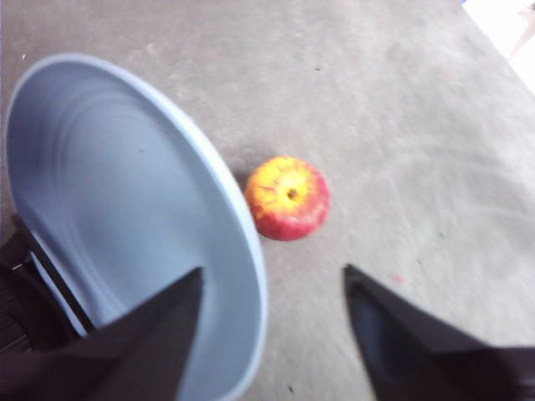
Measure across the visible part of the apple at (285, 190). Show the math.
Physical span ≈ 7.5 cm
Opposite edges: (273, 157), (303, 236)
Span in the image = √((303 − 273)² + (236 − 157)²) = 85 px
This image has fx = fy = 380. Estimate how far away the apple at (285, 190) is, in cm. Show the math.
Distance from the camera = focal length × physical span / span in the image = 380 × 7.5 / 85 = 33.5 cm
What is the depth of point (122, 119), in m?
0.206
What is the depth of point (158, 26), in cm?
41.4
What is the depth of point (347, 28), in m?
0.531
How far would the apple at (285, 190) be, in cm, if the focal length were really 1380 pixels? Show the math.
Distance from the camera = focal length × physical span / span in the image = 1380 × 7.5 / 85 = 121.8 cm
